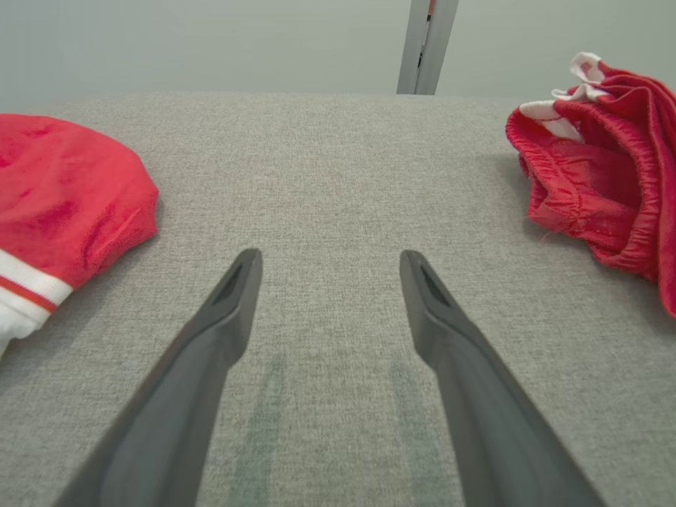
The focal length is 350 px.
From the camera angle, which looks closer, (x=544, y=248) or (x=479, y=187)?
(x=544, y=248)

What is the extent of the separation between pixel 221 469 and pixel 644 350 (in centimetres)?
17.8

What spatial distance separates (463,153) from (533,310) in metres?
0.13

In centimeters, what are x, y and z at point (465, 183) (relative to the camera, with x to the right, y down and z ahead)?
(8.2, -4.5, 22.3)

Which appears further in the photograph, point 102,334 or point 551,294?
point 551,294

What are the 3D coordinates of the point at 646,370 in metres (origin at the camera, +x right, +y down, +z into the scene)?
(0.129, 0.049, 0.145)

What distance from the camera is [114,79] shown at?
0.55 metres

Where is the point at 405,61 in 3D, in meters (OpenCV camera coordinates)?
(0.118, -0.336, 0.593)

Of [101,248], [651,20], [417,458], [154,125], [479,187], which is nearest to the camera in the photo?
[417,458]

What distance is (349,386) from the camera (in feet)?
0.43

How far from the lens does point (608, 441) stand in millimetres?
127

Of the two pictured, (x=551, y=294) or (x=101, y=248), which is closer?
(x=101, y=248)

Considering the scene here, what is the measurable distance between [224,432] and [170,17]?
24.14 inches

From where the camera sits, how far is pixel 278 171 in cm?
22.0

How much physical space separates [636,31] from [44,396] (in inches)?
36.08

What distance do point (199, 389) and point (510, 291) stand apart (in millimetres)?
148

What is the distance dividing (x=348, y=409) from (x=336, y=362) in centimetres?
1.8

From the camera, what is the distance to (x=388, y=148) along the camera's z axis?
250 mm

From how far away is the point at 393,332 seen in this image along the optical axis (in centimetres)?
14.8

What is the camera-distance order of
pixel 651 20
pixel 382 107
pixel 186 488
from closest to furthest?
pixel 186 488
pixel 382 107
pixel 651 20

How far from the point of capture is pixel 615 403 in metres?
0.14

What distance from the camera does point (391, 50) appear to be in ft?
1.89

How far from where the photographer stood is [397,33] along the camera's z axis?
22.04 inches
